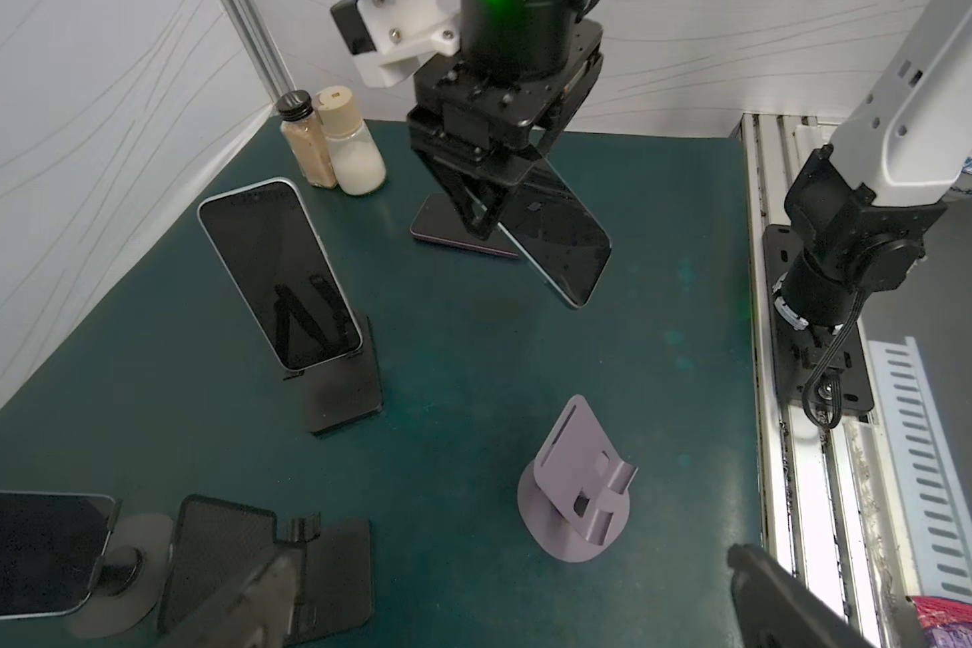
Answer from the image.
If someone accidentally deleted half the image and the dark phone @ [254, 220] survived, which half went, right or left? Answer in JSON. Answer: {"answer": "right"}
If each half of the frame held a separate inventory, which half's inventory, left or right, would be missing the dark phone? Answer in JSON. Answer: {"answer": "right"}
